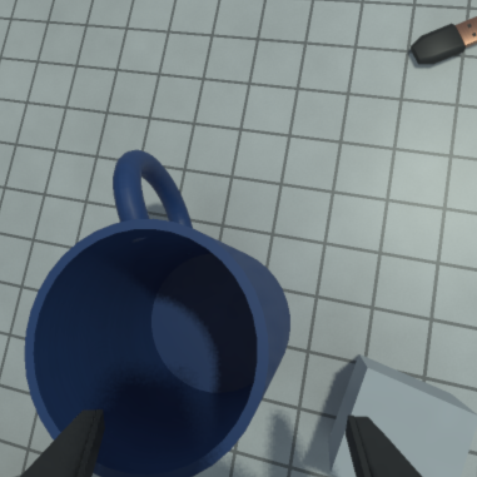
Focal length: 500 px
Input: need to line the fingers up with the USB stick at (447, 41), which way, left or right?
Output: right
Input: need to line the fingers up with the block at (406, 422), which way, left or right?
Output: right
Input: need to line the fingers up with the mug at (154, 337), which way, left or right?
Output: left
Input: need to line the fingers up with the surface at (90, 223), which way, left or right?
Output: left
